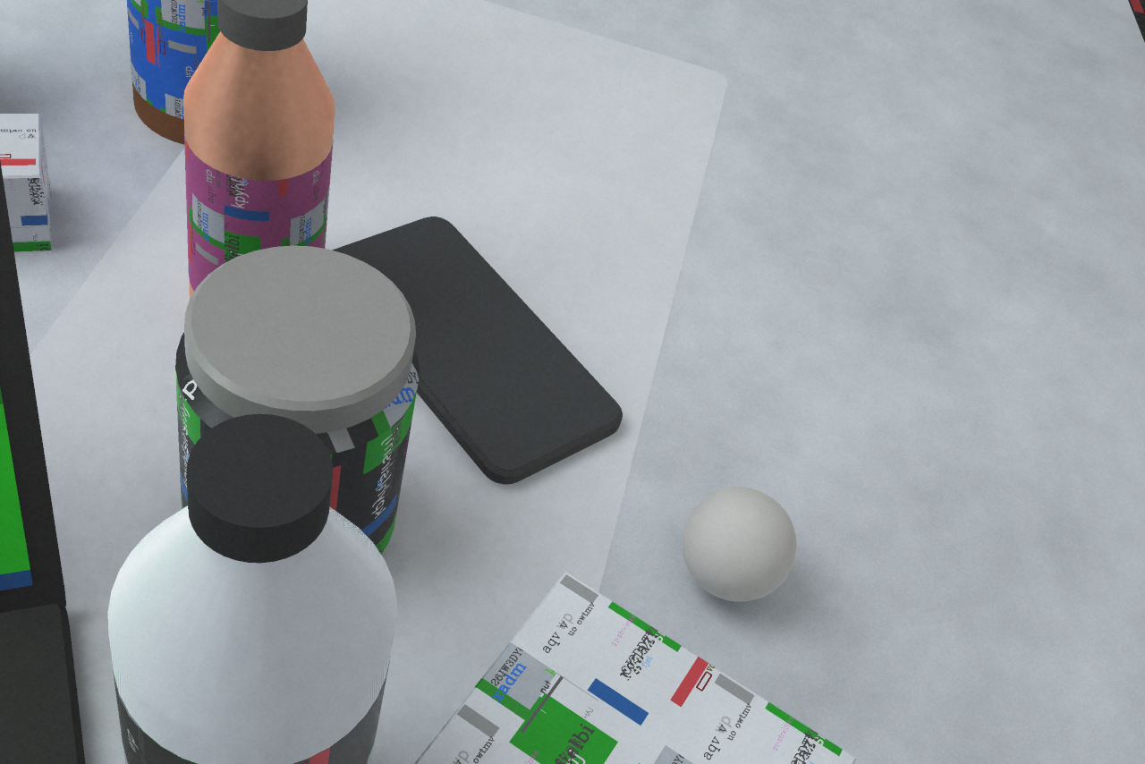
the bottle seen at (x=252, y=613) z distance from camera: 27.9 centimeters
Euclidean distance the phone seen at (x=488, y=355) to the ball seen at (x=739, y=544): 14.1 centimeters
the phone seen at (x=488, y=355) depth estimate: 54.0 centimeters
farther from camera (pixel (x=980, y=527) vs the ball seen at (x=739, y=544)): pixel (x=980, y=527)
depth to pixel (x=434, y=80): 67.4 centimeters
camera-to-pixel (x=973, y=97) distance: 76.9 centimeters
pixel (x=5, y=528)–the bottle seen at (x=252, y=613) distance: 16.5 centimeters
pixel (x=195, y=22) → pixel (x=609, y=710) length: 34.6 centimeters
